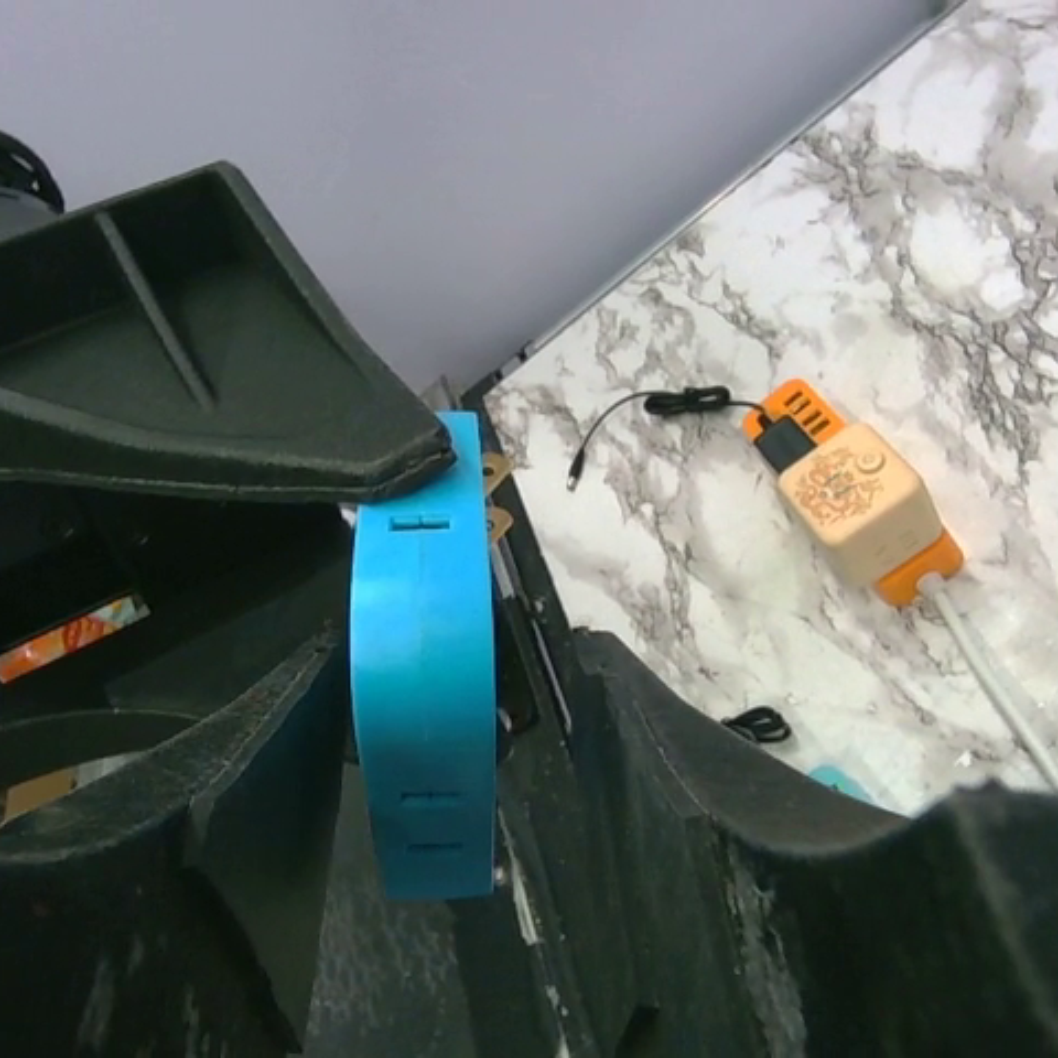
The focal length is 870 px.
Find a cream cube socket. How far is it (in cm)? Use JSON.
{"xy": [856, 494], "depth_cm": 42.9}
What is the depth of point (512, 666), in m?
0.632
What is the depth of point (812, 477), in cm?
44.7
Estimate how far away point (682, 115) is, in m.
0.721
